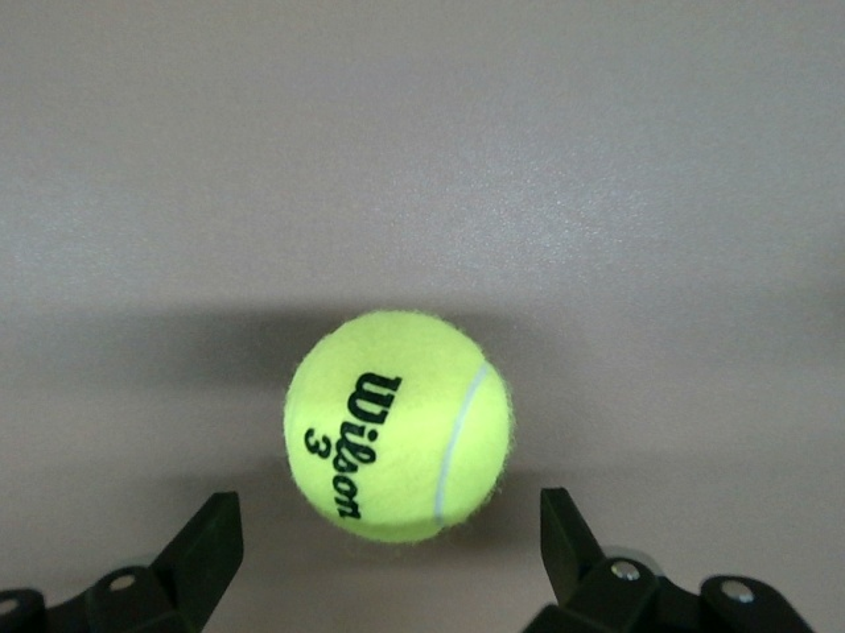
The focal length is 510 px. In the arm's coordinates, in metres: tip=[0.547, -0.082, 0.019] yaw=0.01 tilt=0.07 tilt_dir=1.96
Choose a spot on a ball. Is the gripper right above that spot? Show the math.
Ball: at (400, 421)
Going straight down, the gripper lands at: (391, 504)
Gap right in the image: about 0.005 m
Gap up in the image: about 0.036 m
Image right, in the arm's axes = (cos(yaw), sin(yaw)) = (cos(0.01), sin(0.01)) = (1.000, 0.010)
Image up, in the arm's axes = (-sin(yaw), cos(yaw)) = (-0.010, 1.000)
Move = gap right * image right + gap up * image up = 0.005 * (1.000, 0.010) + 0.036 * (-0.010, 1.000) = (0.005, 0.036) m
Goal = tip + move = (0.547, -0.082) + (0.005, 0.036) = (0.552, -0.046) m
Length of the move = sqrt(0.005^2 + 0.036^2) = 0.036 m
Lined up (within 0.02 m)? 0.036 >= 0.02, so no
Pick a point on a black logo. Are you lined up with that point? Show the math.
Black logo: at (367, 405)
Going straight down, the gripper lands at: (391, 504)
Gap right in the image: about -0.003 m
Gap up in the image: about 0.040 m
Image right, in the arm's axes = (cos(yaw), sin(yaw)) = (cos(0.01), sin(0.01)) = (1.000, 0.010)
Image up, in the arm's axes = (-sin(yaw), cos(yaw)) = (-0.010, 1.000)
Move = gap right * image right + gap up * image up = -0.003 * (1.000, 0.010) + 0.040 * (-0.010, 1.000) = (-0.003, 0.040) m
Goal = tip + move = (0.547, -0.082) + (-0.003, 0.040) = (0.544, -0.042) m
Length of the move = sqrt((-0.003)^2 + 0.040^2) = 0.040 m
Lined up (within 0.02 m)? 0.040 >= 0.02, so no
